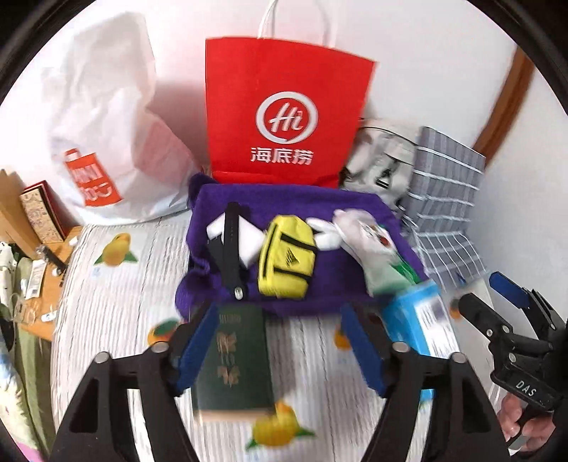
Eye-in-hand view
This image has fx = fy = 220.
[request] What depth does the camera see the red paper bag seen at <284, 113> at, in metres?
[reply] 0.263 m.
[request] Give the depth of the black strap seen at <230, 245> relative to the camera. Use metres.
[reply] 0.287 m.
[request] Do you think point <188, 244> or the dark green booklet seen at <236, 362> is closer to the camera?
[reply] The dark green booklet seen at <236, 362>.
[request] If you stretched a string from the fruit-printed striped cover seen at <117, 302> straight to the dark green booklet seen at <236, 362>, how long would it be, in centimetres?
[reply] 20.5 cm.
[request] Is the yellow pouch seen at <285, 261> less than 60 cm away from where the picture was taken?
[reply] Yes.
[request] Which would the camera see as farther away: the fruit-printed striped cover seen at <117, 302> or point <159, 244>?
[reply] Point <159, 244>.
